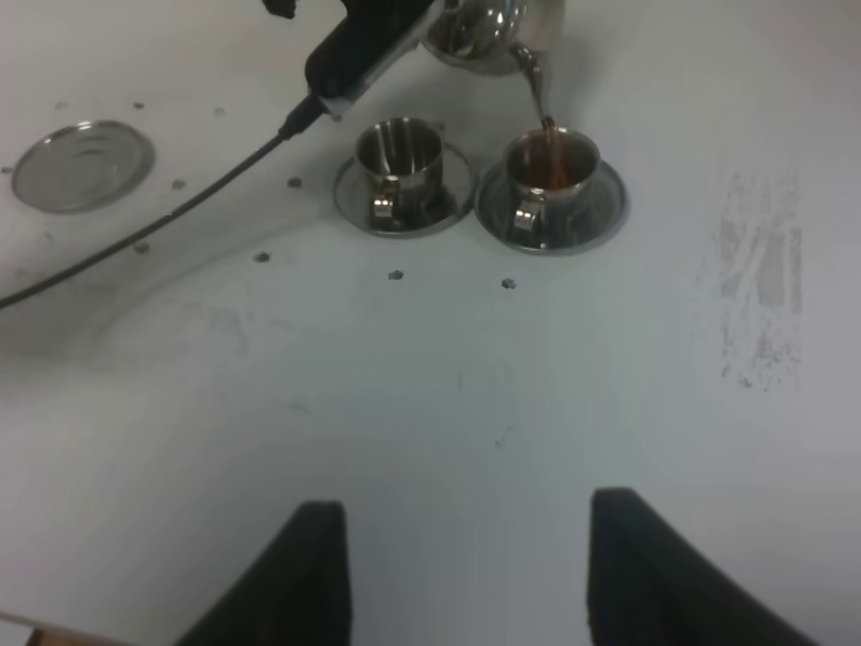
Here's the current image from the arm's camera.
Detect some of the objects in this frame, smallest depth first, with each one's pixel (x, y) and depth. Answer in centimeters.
1. metal cup: [550, 175], 50.8 cm
2. metal saucer: [495, 205], 51.2 cm
3. metal cup: [401, 160], 53.2 cm
4. metal saucer: [351, 190], 53.4 cm
5. metal saucer: [82, 166], 58.5 cm

